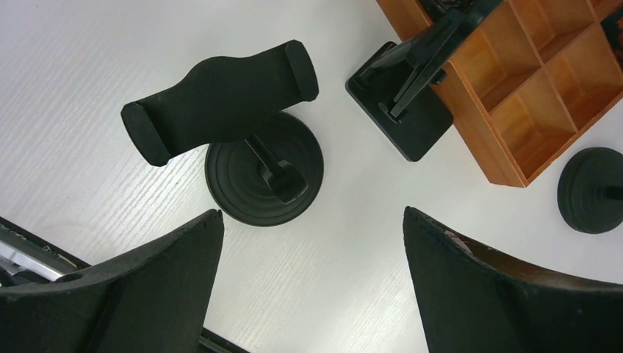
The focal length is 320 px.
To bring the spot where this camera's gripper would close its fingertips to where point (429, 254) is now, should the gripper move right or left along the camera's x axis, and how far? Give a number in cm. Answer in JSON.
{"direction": "right", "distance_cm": 4.2}

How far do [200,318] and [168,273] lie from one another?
35 millimetres

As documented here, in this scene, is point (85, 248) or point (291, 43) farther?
point (85, 248)

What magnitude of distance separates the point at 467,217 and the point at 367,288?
0.144m

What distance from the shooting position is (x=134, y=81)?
0.276 metres

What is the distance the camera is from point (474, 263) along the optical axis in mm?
83

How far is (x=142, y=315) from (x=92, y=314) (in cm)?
1.9

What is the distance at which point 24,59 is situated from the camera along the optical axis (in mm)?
256

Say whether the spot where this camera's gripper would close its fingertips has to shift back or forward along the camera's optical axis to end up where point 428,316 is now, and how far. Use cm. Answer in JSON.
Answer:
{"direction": "back", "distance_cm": 3.4}

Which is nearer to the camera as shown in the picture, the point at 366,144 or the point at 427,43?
the point at 427,43

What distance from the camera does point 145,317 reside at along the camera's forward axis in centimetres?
8.0

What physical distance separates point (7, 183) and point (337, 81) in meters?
0.301

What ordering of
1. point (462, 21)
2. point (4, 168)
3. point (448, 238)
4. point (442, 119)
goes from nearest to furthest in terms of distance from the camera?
1. point (448, 238)
2. point (462, 21)
3. point (4, 168)
4. point (442, 119)

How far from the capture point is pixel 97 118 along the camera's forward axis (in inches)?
10.71

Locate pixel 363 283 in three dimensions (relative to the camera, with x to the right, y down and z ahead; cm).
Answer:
(5.1, 11.5, 34.6)

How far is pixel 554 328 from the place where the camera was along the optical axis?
55 mm

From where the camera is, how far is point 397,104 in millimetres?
266

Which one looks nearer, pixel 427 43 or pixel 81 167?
pixel 427 43

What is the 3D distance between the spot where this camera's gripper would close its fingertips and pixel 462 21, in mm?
122

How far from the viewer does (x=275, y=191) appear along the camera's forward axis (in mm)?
163

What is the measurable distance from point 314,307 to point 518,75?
0.332 meters

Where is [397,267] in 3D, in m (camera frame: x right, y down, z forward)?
(0.090, 0.100, 0.353)

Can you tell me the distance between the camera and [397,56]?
10.20 inches

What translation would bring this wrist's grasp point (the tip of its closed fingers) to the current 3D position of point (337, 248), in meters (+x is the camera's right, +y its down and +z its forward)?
(0.024, 0.056, 0.186)

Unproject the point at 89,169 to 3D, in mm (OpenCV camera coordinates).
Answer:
(-198, -7, 274)

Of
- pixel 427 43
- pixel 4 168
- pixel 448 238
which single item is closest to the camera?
pixel 448 238

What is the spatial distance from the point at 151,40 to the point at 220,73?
0.197m
